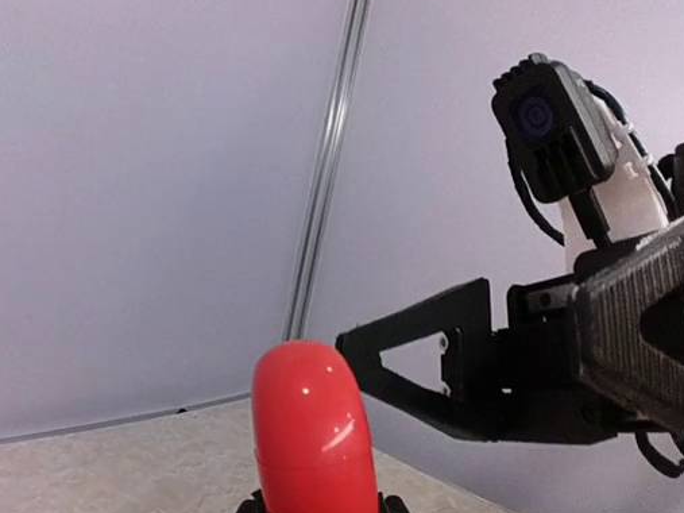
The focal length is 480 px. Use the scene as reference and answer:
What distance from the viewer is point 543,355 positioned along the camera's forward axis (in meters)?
0.16

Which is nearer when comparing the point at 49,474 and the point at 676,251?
the point at 676,251

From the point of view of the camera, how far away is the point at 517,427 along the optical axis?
164 millimetres

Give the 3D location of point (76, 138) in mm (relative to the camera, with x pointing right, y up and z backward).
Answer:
(-335, 155, -530)

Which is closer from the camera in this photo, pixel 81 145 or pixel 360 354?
pixel 360 354

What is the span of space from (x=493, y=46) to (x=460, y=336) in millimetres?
724

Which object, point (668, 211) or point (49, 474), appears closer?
point (668, 211)

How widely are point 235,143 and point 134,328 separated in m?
0.33

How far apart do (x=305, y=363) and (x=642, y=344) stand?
6.8 centimetres

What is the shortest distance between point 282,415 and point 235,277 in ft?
2.48

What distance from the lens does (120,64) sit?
55.2 centimetres

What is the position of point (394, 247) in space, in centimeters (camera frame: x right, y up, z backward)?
(9.3, 1.6, -83.8)

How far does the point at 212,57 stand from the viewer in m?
0.66

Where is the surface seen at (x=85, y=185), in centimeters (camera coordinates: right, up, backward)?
(-33.2, 9.6, -55.6)

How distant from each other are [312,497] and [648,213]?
15.7cm

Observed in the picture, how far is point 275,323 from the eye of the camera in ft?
3.02

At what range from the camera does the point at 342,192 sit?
2.986ft

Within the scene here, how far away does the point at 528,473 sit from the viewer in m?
0.67

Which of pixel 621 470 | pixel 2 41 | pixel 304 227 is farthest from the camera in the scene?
pixel 304 227

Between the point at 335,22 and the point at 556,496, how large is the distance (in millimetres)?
926

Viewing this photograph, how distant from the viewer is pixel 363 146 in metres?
0.89

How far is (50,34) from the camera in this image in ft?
1.52

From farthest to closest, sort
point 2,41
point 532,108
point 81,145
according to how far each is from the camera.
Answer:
point 81,145
point 2,41
point 532,108
